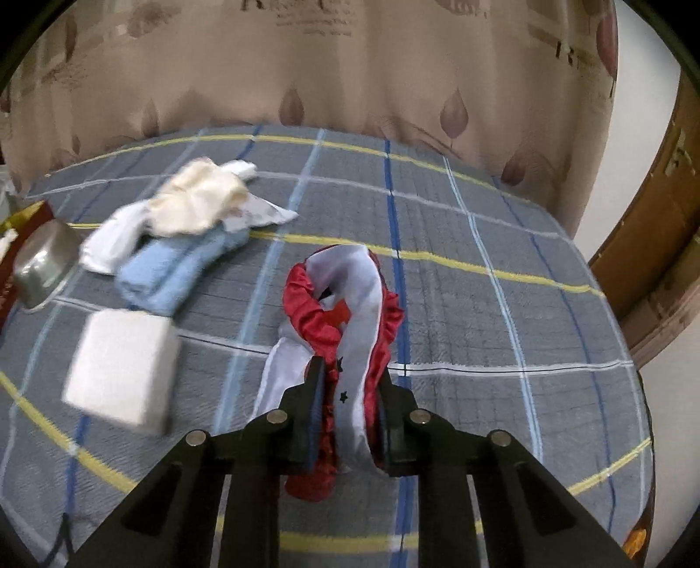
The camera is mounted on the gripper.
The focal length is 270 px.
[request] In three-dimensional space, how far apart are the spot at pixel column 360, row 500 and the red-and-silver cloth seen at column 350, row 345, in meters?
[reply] 0.090 m
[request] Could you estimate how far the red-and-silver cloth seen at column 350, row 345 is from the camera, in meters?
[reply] 0.101 m
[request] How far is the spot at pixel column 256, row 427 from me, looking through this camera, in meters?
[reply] 0.071 m
